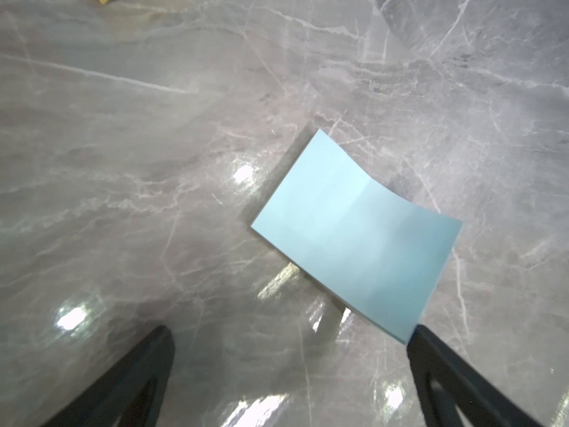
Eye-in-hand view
How much does the wrist need to advance for the fingertips to be even with the blue page at x=367, y=242 (cm)? Round it. Don't use digits.
=> three centimetres
Determine, in the wrist camera frame, whether the TCP must shift up or down to point straight at the blue page at x=367, y=242.
=> up
Must the jaws be moved left so they line up with the blue page at x=367, y=242?
=> no
